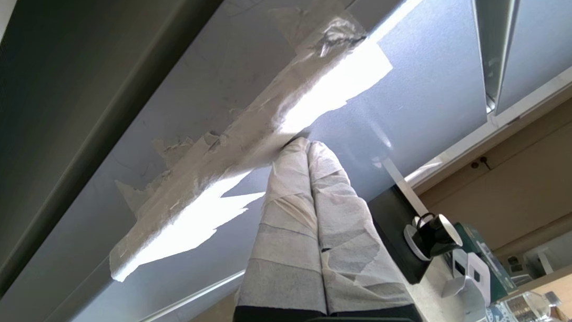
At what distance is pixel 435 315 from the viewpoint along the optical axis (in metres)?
0.73

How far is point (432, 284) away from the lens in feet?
2.71

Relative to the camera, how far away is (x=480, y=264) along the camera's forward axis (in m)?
0.95

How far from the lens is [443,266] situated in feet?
3.07

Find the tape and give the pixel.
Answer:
(234, 150)
